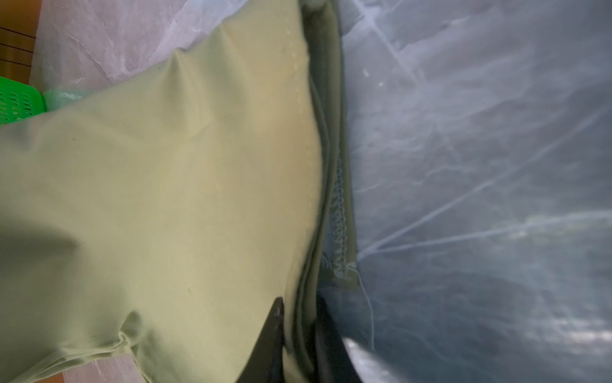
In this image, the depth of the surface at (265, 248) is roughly 4.1 in.
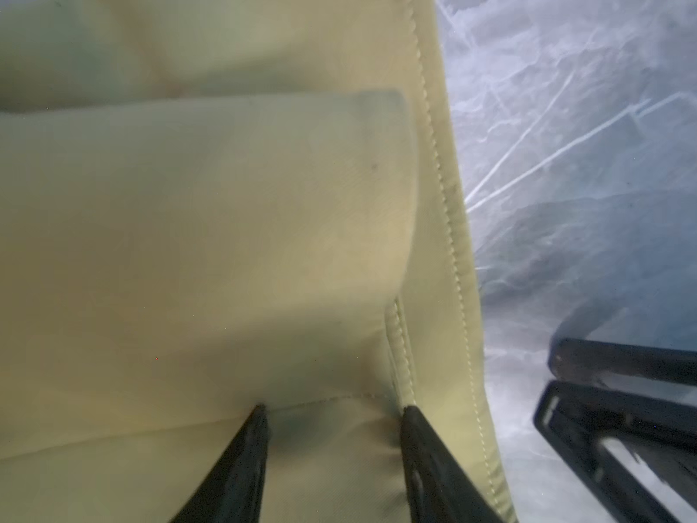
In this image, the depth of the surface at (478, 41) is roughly 4.1 in.
